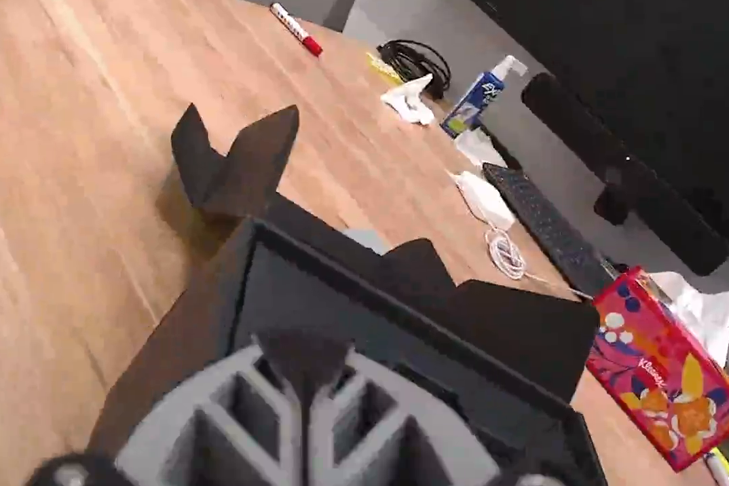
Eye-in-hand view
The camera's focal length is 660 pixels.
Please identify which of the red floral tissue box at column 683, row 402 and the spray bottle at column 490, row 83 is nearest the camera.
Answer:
The red floral tissue box.
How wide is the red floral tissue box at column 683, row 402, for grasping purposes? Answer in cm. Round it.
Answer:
12 centimetres.
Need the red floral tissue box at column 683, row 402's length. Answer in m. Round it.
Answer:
0.23 metres.
